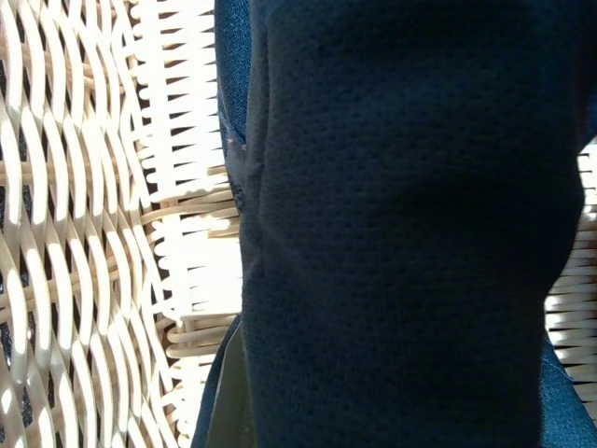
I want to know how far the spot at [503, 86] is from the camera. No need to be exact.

0.06 metres

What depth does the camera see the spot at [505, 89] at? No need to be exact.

0.06 metres

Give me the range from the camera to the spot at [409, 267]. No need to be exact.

0.06 metres

